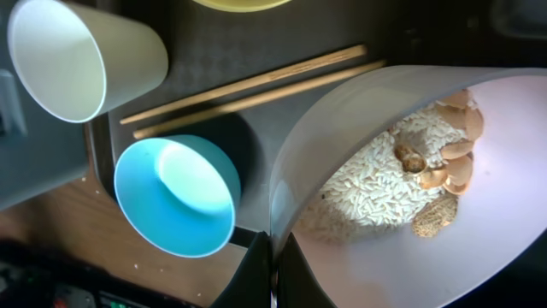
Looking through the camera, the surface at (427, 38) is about 0.189 m away.
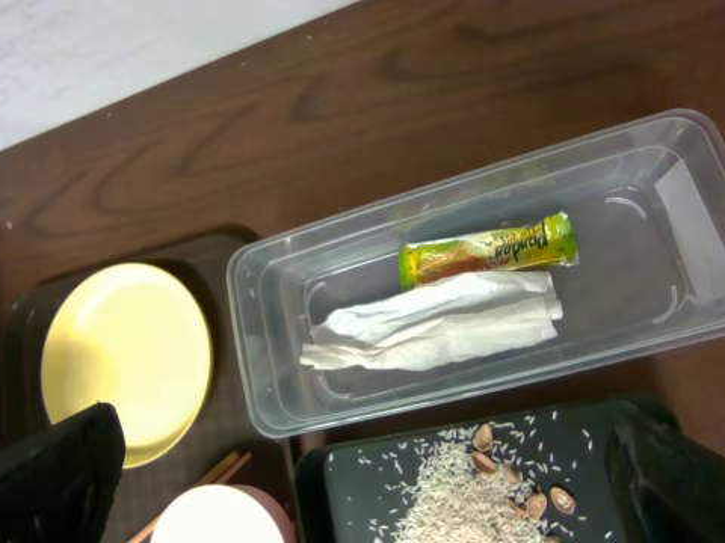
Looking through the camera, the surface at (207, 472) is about 0.431 m away.
